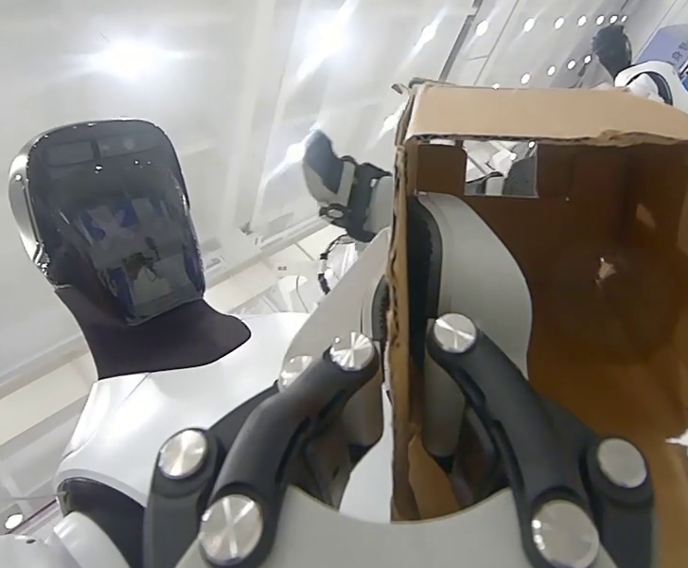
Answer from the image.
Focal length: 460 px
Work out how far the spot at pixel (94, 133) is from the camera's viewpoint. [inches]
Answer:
17.7 in
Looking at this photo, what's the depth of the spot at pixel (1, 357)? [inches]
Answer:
173.2 in
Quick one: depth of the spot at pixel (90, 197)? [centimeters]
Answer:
44.9 cm
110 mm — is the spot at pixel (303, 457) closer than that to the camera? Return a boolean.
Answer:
true
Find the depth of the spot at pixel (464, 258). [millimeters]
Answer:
99 mm
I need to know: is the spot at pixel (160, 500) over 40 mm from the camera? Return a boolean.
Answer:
true
